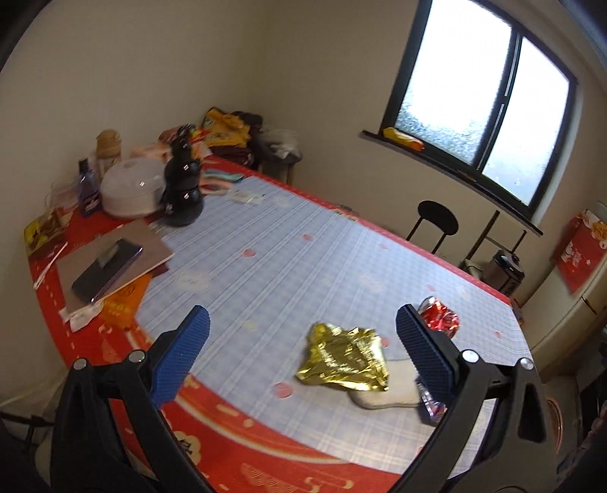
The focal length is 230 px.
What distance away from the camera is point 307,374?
0.968 feet

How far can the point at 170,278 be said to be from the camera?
373 millimetres

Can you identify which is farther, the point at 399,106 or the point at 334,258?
the point at 399,106

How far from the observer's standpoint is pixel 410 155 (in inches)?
47.19

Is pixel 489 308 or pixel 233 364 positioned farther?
pixel 489 308

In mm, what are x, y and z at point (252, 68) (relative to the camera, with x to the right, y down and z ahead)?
(-315, -1069, 1117)

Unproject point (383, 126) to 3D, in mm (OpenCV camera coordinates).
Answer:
(478, -698, 1215)

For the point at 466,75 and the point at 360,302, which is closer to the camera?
the point at 360,302

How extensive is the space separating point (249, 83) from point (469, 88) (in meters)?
1.405

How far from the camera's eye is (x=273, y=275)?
1.481 ft

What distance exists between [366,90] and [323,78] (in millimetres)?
258

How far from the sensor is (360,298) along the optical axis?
1.504 feet

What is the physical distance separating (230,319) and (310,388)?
165 mm

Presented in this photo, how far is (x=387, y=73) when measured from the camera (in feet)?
3.305

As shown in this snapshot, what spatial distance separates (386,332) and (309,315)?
0.153m

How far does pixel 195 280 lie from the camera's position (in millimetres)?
388

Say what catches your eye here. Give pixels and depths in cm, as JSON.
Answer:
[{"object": "table", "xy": [288, 266], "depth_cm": 48.4}]

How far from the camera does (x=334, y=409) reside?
26.8 centimetres
